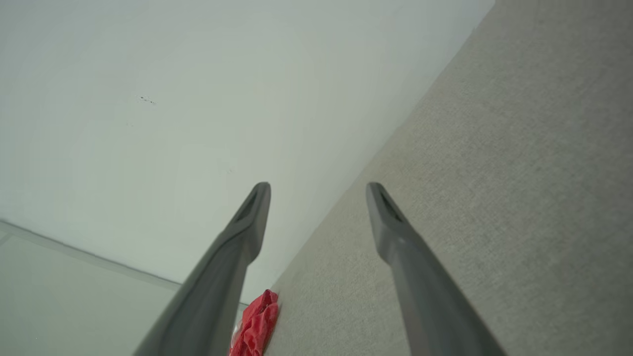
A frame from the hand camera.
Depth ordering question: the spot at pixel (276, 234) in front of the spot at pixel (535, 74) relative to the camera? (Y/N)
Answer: N
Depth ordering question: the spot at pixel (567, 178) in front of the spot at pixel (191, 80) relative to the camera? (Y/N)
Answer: Y
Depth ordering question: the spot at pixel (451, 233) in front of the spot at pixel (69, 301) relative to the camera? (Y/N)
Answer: Y
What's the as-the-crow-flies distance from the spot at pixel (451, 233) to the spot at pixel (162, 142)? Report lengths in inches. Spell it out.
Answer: twenty-eight inches
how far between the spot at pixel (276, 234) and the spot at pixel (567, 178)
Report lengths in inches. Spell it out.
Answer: thirty inches
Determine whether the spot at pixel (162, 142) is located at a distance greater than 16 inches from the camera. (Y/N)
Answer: Y
